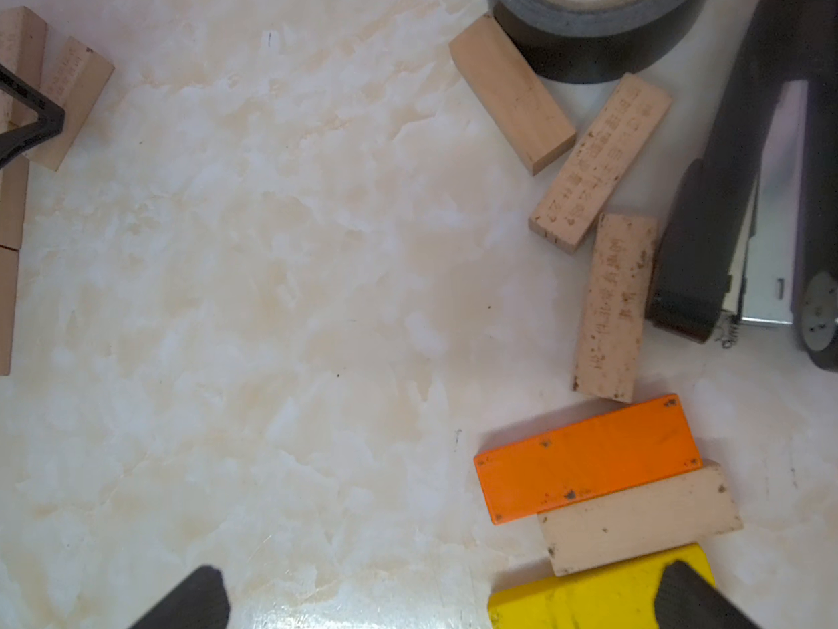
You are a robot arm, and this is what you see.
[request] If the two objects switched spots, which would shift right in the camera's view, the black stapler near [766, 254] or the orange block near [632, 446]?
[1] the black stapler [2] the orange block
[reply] [2] the orange block
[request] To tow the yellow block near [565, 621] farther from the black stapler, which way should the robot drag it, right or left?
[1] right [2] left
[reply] [2] left
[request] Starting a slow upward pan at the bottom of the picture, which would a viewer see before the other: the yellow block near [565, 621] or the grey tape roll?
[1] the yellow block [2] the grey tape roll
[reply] [1] the yellow block
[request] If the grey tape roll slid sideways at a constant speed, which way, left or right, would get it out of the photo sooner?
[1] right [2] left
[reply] [1] right
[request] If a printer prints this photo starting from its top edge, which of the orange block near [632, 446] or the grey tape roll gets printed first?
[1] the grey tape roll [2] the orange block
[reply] [1] the grey tape roll
